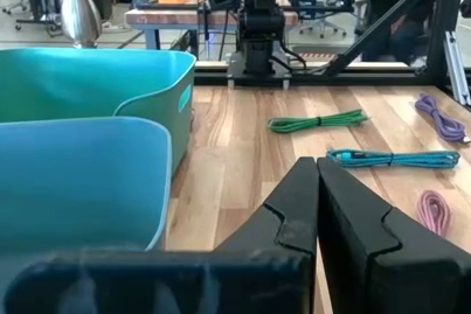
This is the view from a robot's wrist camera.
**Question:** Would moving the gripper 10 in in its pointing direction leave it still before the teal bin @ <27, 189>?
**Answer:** No

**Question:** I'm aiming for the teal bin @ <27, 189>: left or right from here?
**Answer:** Left

